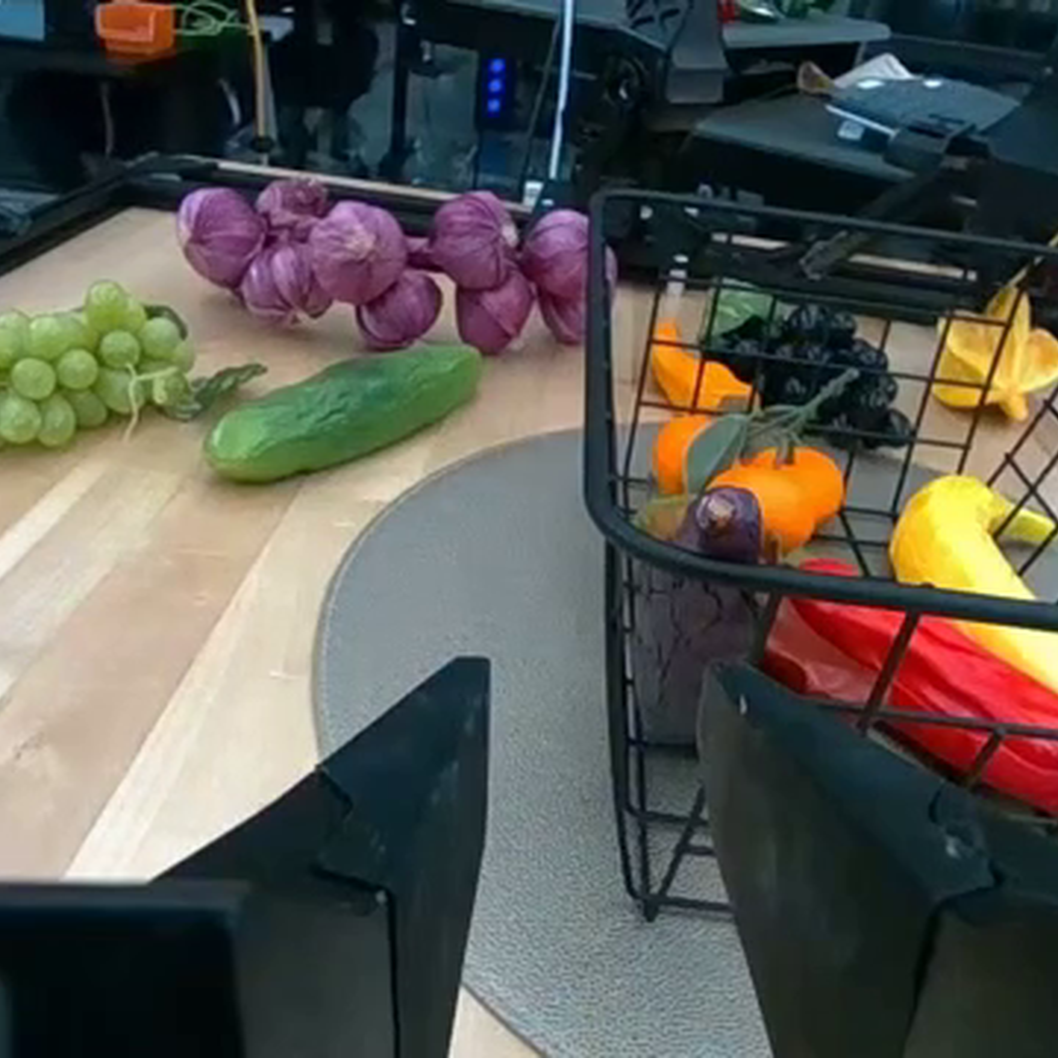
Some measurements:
Q: Q: distance between the cucumber at pixel (324, 421) and the red pepper at pixel (959, 680), in centimetres?
A: I get 27.4 centimeters.
Q: Work out how far the cucumber is from the camera's viewpoint. In centimetres, please.
A: Estimated at 42.1 centimeters.
Q: Would the cucumber make it through a 3 centimeters-wide passage? Reply YES or NO.
A: NO.
Q: distance from camera to the red pepper at pixel (959, 680), in centimetres?
A: 28.3 centimeters, roughly.
